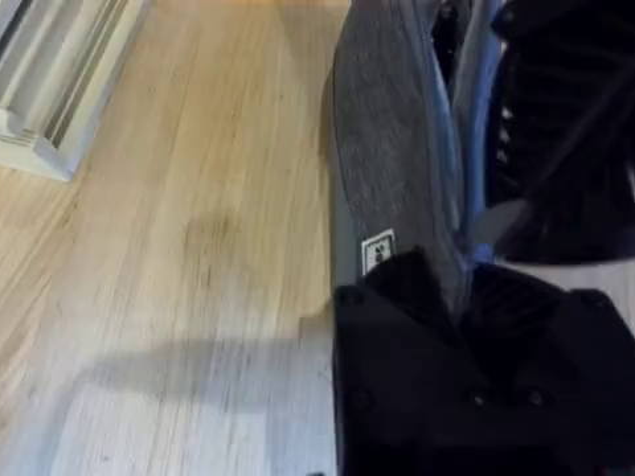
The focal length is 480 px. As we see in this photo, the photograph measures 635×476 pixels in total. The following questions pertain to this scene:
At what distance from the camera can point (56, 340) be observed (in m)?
0.256

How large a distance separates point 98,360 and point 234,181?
0.123m

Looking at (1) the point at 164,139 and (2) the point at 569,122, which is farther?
(1) the point at 164,139

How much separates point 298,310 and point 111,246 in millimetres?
111

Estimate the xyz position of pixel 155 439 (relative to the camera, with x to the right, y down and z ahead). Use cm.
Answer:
(-8.2, 10.2, 24.3)

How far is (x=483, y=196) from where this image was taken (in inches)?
6.73

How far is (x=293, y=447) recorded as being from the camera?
0.245m

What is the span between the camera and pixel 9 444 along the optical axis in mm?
240

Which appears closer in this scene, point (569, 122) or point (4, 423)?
point (569, 122)

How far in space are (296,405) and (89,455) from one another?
0.346ft

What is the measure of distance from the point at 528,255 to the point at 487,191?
0.087ft

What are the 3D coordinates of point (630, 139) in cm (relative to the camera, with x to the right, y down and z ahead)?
(7.5, -2.4, 11.4)

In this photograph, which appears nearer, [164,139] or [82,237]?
[82,237]

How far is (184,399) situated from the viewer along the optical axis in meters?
0.250

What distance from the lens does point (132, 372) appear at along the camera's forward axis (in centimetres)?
25.3

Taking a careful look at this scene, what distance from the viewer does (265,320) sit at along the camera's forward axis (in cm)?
26.4

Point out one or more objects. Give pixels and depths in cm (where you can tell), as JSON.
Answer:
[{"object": "small white label", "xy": [377, 251]}, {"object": "pale slatted tray", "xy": [23, 79], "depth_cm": 26.6}, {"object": "bag", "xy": [393, 146]}]

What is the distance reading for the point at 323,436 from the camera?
0.810 ft
